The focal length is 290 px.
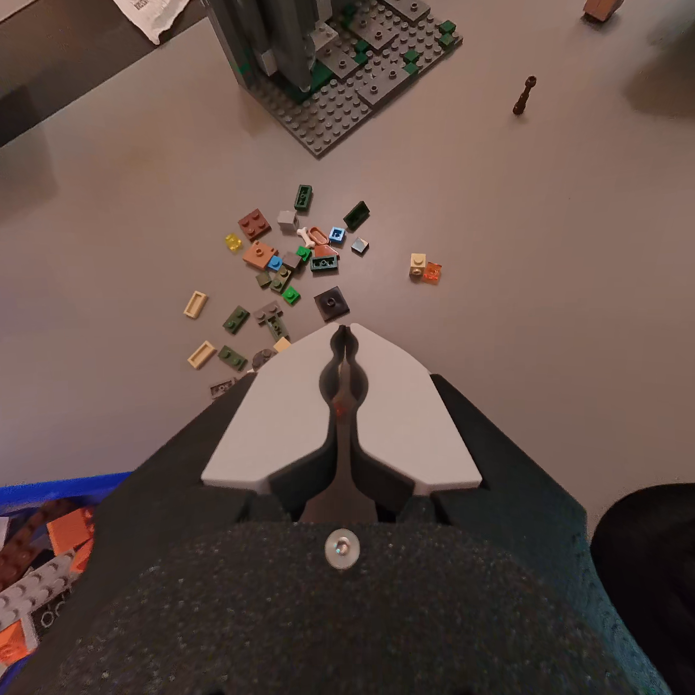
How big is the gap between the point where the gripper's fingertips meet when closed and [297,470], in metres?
0.09

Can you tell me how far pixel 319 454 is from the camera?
0.227 feet

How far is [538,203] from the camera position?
16.9 centimetres

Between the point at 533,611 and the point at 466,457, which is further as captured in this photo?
the point at 466,457

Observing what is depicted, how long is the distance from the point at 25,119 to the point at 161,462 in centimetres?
33.9

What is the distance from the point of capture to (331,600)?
4.3cm

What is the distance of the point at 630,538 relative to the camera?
0.12 metres

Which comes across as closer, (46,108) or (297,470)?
(297,470)

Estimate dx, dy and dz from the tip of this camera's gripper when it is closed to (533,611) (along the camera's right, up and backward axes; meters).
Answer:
(0.028, -0.048, 0.101)

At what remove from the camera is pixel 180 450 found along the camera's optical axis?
6.9cm

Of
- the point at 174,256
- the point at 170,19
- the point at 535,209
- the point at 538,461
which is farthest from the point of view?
the point at 170,19

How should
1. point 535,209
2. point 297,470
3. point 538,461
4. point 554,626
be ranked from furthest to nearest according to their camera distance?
1. point 535,209
2. point 538,461
3. point 297,470
4. point 554,626

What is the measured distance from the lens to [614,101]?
0.18m

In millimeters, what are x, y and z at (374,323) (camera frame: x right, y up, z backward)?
(16, 14, -166)

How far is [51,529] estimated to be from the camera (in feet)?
0.47

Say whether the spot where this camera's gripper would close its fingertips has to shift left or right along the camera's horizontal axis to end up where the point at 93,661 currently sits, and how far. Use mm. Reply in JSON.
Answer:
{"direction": "left", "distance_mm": 31}

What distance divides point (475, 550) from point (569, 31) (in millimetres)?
304

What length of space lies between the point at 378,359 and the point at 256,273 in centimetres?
11.6

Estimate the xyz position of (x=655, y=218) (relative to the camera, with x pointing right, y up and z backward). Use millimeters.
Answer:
(168, 70, -159)

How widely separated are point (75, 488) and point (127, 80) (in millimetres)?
299

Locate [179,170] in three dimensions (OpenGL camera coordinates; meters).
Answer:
(-0.118, 0.124, -0.204)

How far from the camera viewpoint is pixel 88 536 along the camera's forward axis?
0.495 feet

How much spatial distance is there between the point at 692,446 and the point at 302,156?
0.27m

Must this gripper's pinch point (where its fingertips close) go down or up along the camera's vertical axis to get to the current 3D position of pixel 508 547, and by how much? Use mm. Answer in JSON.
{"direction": "down", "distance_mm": 46}

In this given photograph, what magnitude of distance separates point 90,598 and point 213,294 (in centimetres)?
16.0

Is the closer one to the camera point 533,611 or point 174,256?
point 533,611

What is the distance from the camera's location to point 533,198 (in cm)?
17.0
